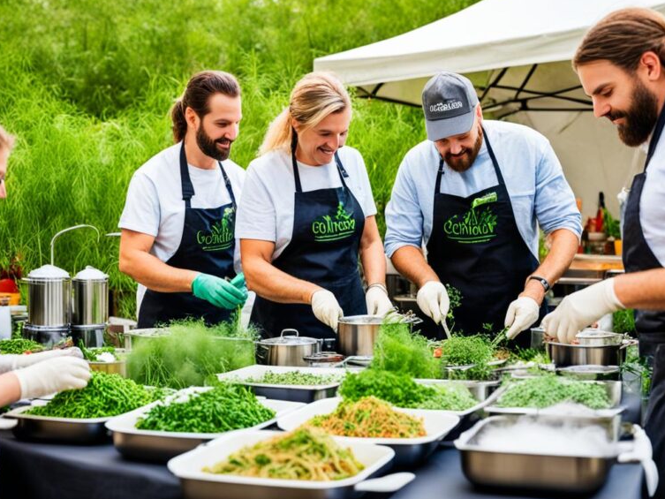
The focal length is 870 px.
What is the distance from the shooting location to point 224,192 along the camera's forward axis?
4.10 m

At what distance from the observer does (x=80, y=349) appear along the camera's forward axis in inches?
112

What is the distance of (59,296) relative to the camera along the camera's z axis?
342 centimetres

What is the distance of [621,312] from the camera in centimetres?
485

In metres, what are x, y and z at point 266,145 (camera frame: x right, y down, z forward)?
(-0.29, -0.46, 3.88)

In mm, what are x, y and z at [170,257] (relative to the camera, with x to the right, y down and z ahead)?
(-733, 36, 3962)

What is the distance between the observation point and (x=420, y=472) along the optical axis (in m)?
2.02

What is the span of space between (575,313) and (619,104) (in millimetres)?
584

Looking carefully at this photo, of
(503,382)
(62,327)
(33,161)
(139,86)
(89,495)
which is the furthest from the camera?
(139,86)

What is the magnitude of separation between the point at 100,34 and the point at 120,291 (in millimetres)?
6582

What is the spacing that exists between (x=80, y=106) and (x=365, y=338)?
965cm

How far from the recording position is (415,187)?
3.77 metres

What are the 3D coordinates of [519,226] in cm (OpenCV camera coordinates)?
(78, -10, 360)

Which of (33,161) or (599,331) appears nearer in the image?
(599,331)

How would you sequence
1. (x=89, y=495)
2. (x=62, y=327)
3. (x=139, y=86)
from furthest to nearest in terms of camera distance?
(x=139, y=86) > (x=62, y=327) > (x=89, y=495)

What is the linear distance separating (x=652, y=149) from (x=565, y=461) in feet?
3.06

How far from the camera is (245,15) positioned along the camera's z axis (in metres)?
11.9

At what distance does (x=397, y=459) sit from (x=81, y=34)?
10.9 metres

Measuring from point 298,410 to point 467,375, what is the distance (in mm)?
578

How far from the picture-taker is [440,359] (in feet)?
8.89

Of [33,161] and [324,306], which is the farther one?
[33,161]

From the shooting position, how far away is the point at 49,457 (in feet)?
7.02

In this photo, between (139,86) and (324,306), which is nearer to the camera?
(324,306)
